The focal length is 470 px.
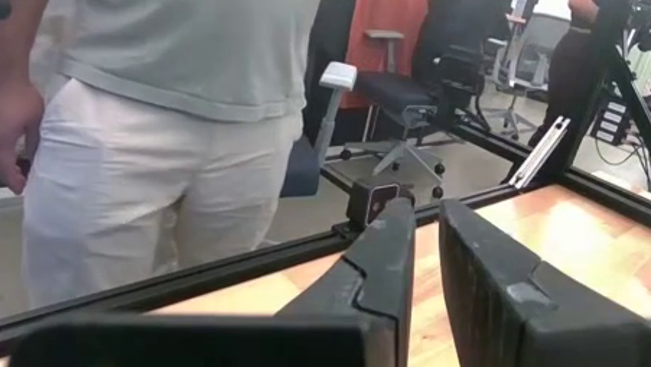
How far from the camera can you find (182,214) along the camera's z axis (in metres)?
0.646

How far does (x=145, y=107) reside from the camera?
1.754 ft

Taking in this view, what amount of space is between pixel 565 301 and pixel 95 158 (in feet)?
1.805

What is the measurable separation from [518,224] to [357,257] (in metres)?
0.598

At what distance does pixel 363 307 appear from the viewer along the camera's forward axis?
0.061 metres

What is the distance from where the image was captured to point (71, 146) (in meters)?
0.529

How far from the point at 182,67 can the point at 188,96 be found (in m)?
0.034

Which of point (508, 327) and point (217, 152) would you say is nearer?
point (508, 327)

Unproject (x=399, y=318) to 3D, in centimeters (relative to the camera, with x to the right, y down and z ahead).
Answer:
(1.0, 1.7, 6.1)

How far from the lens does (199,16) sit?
500mm

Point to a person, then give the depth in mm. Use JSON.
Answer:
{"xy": [189, 67], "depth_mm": 529}

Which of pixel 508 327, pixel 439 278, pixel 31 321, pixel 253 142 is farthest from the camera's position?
pixel 253 142

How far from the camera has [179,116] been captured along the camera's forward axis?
1.811 ft

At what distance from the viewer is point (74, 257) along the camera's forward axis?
57.6 centimetres

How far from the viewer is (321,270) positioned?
0.437m

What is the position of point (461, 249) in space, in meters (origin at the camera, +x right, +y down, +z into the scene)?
(0.025, 0.012, 0.085)

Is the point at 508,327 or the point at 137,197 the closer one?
the point at 508,327

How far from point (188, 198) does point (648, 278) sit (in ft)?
1.907
